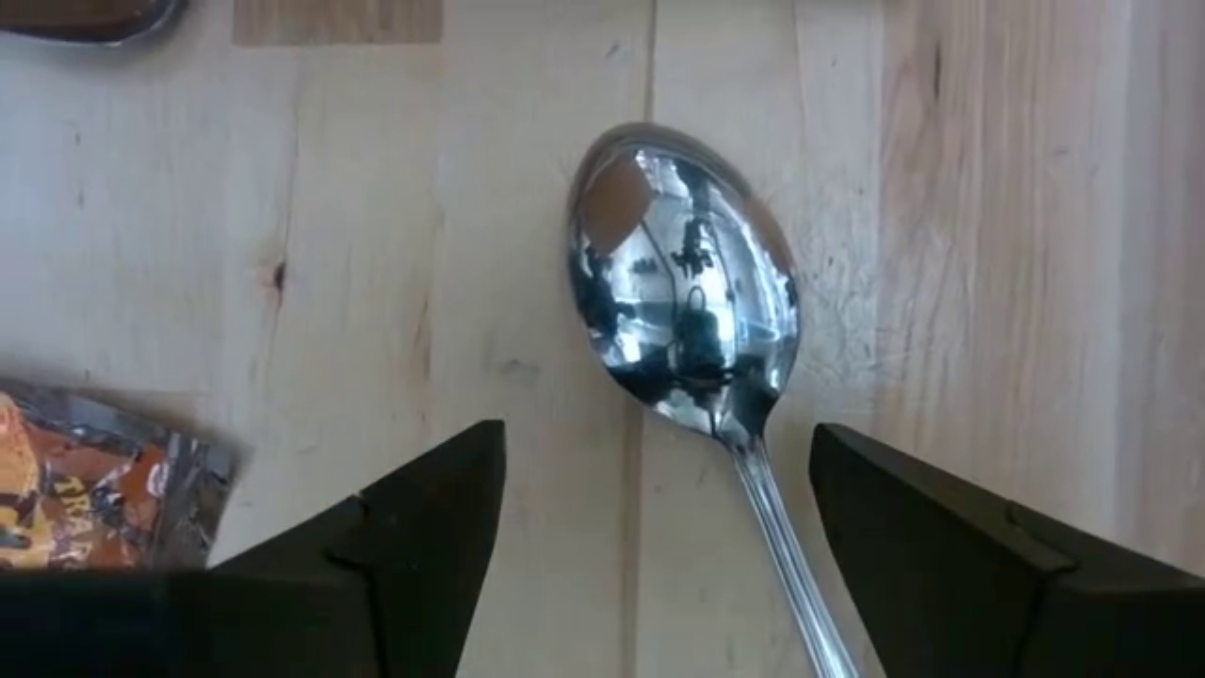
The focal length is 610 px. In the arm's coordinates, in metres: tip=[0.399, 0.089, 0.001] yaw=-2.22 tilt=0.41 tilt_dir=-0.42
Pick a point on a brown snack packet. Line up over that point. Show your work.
Brown snack packet: pixel (115, 483)
Where the gripper would land: (664, 439)
Offset right in the picture ≈ -0.117 m
Offset up in the picture ≈ -0.011 m
Picture right, in the arm's axes = (cos(yaw), sin(yaw)) = (cos(-2.22), sin(-2.22)) = (-0.605, -0.797)
Picture up, in the arm's axes = (-sin(yaw), cos(yaw)) = (0.797, -0.605)
Move = offset right × picture right + offset up × picture up = -0.117 × (-0.605, -0.797) + (-0.011) × (0.797, -0.605) = (0.062, 0.100) m
Target = tip + move = (0.399, 0.089) + (0.062, 0.100) = (0.461, 0.189) m
Length of the move = √(0.062² + 0.100²) = 0.118 m
Lined up already (within 0.02 m)? 0.118 ≥ 0.02, so no
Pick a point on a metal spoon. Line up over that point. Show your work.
Metal spoon: pixel (680, 255)
Where the gripper would land: (664, 439)
Offset right in the picture ≈ 0.003 m
Offset up in the picture ≈ 0.034 m
Picture right, in the arm's axes = (cos(yaw), sin(yaw)) = (cos(-2.22), sin(-2.22)) = (-0.605, -0.797)
Picture up, in the arm's axes = (-sin(yaw), cos(yaw)) = (0.797, -0.605)
Move = offset right × picture right + offset up × picture up = 0.003 × (-0.605, -0.797) + 0.034 × (0.797, -0.605) = (0.025, -0.023) m
Target = tip + move = (0.399, 0.089) + (0.025, -0.023) = (0.424, 0.066) m
Length of the move = √(0.025² + (-0.023)²) = 0.034 m
Lined up already (within 0.02 m)? 0.034 ≥ 0.02, so no
